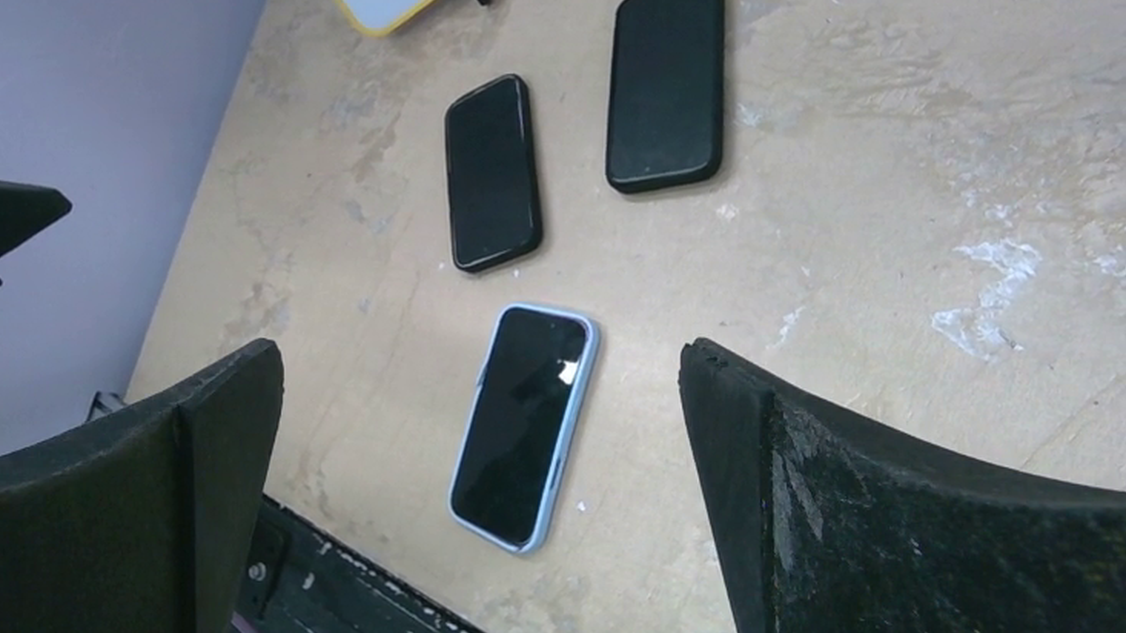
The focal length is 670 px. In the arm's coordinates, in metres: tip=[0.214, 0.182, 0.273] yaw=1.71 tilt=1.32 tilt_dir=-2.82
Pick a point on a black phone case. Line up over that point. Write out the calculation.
Black phone case: pixel (685, 166)
Spot straight below the gripper: (781, 458)
Gap right in the image ≈ -0.025 m
Gap up in the image ≈ 0.174 m
Image right, in the arm's axes = (cos(yaw), sin(yaw)) = (cos(1.71), sin(1.71)) = (-0.139, 0.990)
Image up, in the arm's axes = (-sin(yaw), cos(yaw)) = (-0.990, -0.139)
Move = gap right × image right + gap up × image up = -0.025 × (-0.139, 0.990) + 0.174 × (-0.990, -0.139) = (-0.169, -0.049) m
Goal = tip + move = (0.214, 0.182) + (-0.169, -0.049) = (0.045, 0.133) m
Distance to move = √((-0.169)² + (-0.049)²) = 0.176 m
Lined up already (within 0.02 m)? 0.176 ≥ 0.02, so no
